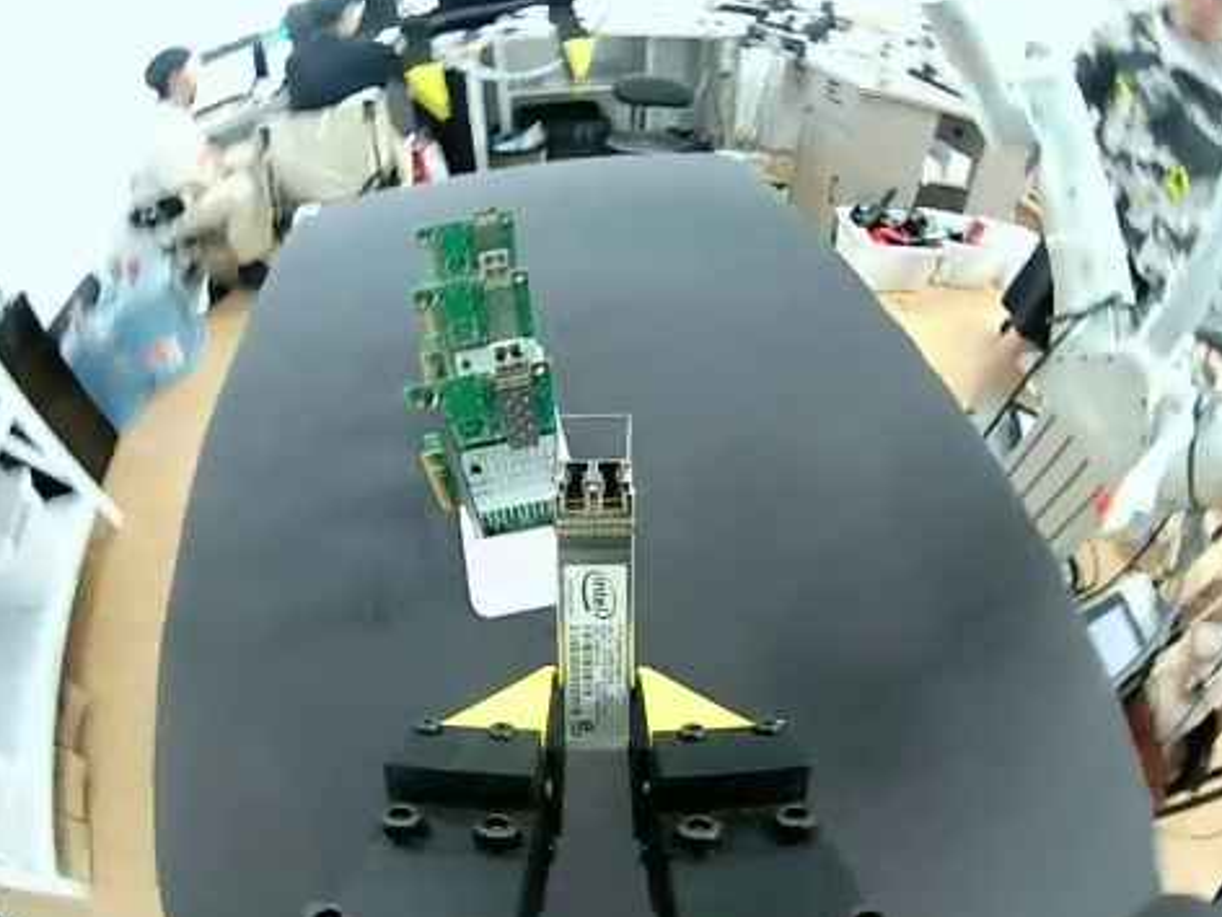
the module at <493, 384> range from camera (meters):
0.226
the module at <493, 384> measured width (meters):
0.062
